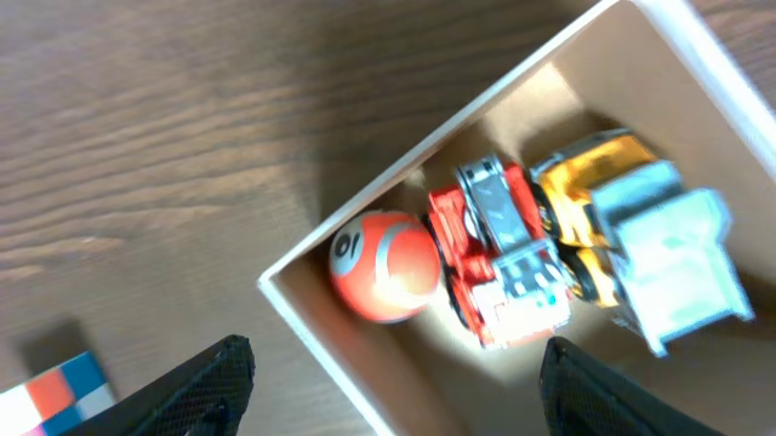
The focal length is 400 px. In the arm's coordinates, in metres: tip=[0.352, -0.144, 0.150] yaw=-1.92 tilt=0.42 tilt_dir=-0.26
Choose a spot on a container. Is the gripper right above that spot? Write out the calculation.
Container: pixel (434, 369)
Going straight down, the gripper lands at: (395, 285)
Offset right in the picture ~ 0.024 m
Offset up in the picture ~ -0.072 m
Picture right, in the arm's axes = (cos(yaw), sin(yaw)) = (cos(-1.92), sin(-1.92)) = (-0.342, -0.940)
Picture up, in the arm's axes = (-sin(yaw), cos(yaw)) = (0.940, -0.342)
Move = offset right * picture right + offset up * picture up = 0.024 * (-0.342, -0.940) + (-0.072) * (0.940, -0.342) = (-0.076, 0.002) m
Goal = tip + move = (0.352, -0.144) + (-0.076, 0.002) = (0.276, -0.142) m
Distance to move = sqrt((-0.076)**2 + 0.002**2) = 0.076 m
Lined up (within 0.02 m)? 0.076 >= 0.02, so no
